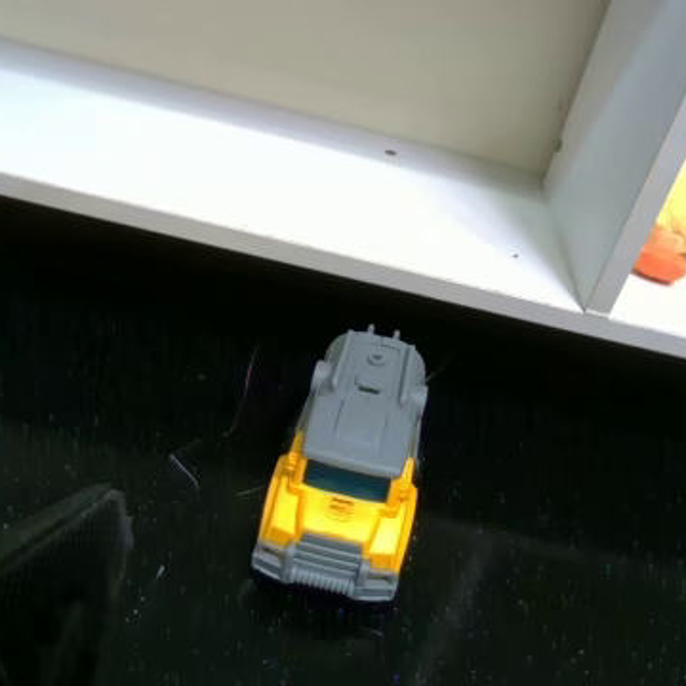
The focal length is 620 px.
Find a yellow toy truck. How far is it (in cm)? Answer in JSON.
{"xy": [343, 492], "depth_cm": 22.6}
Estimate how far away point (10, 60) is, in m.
0.409
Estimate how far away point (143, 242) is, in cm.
43.8
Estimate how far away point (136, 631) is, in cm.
22.0
